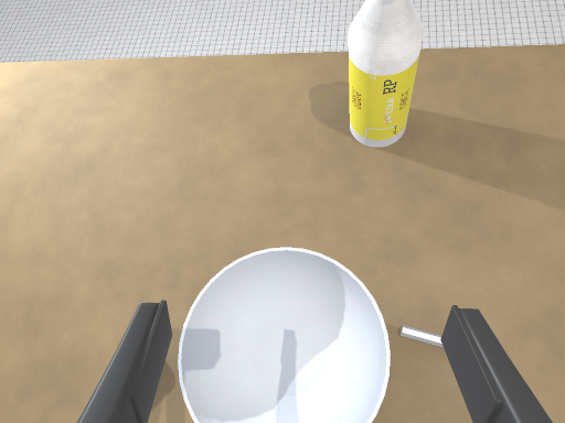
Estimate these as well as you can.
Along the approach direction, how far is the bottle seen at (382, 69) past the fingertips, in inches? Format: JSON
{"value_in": 11}
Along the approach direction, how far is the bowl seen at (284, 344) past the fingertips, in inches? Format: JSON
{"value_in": 7}
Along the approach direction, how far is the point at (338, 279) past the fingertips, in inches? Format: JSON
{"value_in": 8}
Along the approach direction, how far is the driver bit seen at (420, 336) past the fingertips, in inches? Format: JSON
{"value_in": 6}
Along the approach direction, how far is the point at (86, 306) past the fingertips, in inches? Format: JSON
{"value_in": 9}
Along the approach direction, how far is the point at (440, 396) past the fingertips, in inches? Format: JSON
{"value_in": 5}
